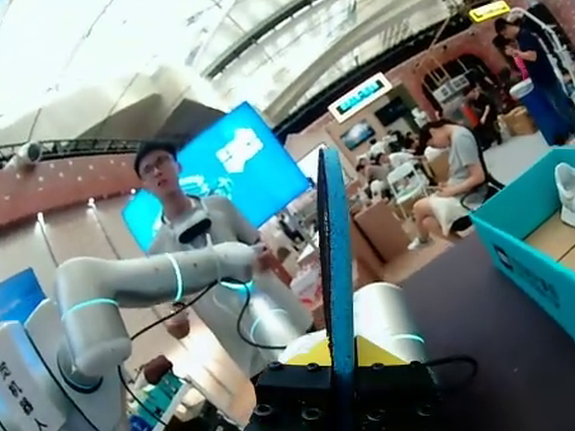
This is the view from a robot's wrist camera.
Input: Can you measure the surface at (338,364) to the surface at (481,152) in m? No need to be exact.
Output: 1.9 m
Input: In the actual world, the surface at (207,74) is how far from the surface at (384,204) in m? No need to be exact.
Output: 4.8 m
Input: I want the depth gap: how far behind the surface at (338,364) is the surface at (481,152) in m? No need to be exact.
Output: 1.3 m
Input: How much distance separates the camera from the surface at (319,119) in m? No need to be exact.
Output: 6.9 m
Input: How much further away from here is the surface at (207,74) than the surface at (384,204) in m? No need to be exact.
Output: 2.3 m
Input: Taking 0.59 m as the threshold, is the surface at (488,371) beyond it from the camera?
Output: no
